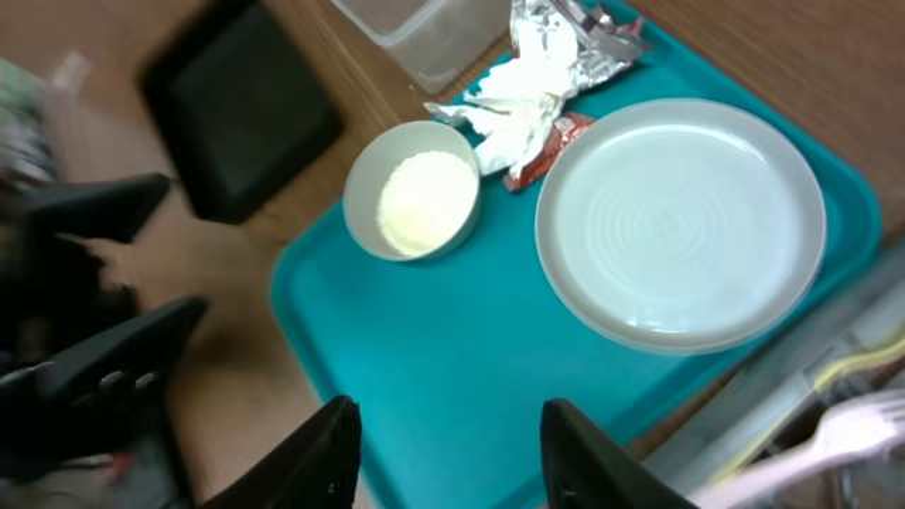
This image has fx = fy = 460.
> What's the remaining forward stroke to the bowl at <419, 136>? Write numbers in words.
Thirty-three centimetres
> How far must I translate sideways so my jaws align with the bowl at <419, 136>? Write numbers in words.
Three centimetres to the left
